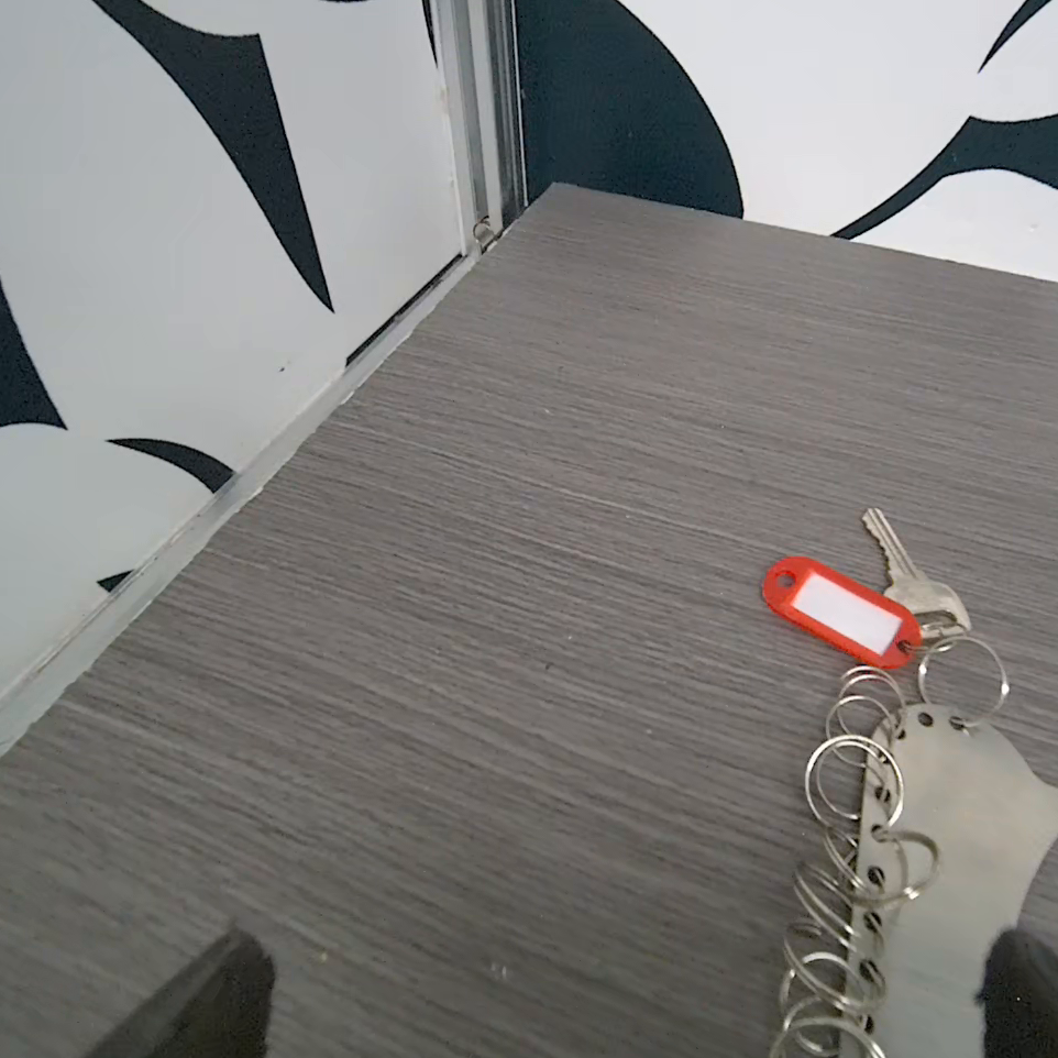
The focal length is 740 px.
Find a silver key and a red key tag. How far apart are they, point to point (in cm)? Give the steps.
Silver key: pixel (932, 603), depth ~ 23.5 cm
Red key tag: pixel (814, 598), depth ~ 23.1 cm
Difference in the image plane ~ 3.8 cm
Depth difference = 23.5 - 23.1 = 0.4 cm
Straight-line distance = sqrt(difference in the image plane**2 + depth difference**2) = sqrt(3.8**2 + 0.4**2) = 3.8 cm
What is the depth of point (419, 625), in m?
0.23
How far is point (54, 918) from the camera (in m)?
0.17
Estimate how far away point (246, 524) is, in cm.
25.3
